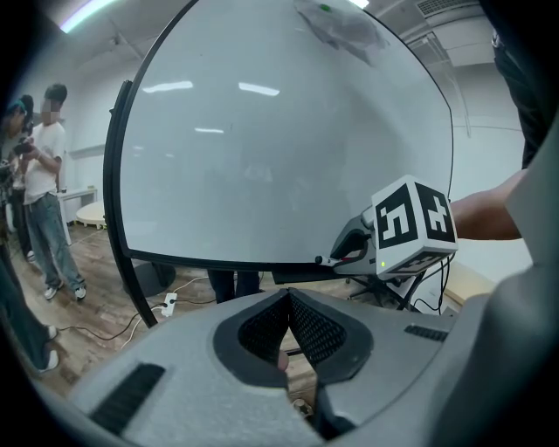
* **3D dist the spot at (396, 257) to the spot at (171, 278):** 159.9 cm
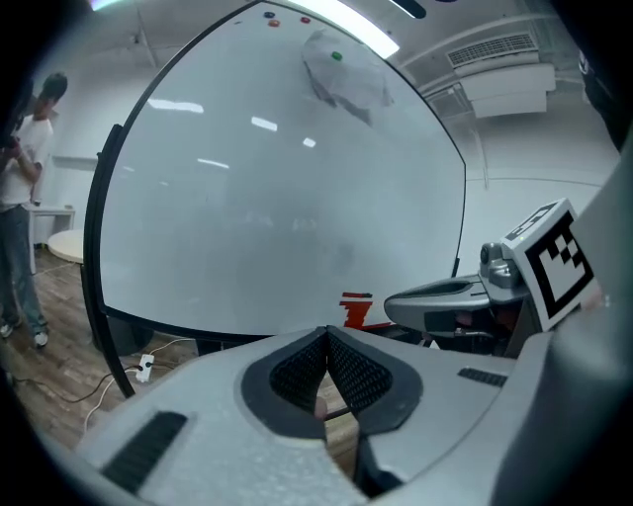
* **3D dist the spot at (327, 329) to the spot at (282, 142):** 28.0 cm
